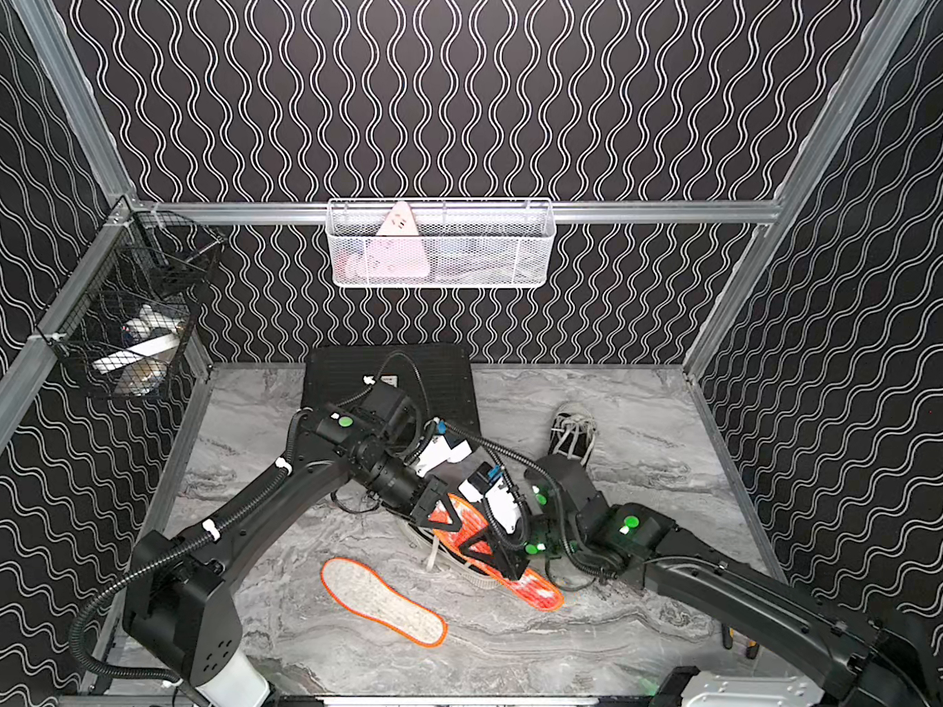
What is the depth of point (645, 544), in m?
0.549
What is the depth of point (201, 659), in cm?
44.9
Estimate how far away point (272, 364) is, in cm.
127.3
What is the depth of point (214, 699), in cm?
56.3
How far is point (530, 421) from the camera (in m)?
1.162
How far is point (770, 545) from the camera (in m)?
0.993
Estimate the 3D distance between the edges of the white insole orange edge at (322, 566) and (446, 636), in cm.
24.3
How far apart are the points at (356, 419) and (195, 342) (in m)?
0.762
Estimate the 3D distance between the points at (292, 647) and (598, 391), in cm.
83.3
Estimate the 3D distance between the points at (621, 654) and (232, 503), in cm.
67.4
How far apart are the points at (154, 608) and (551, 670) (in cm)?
60.8
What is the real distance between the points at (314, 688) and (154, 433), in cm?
60.9
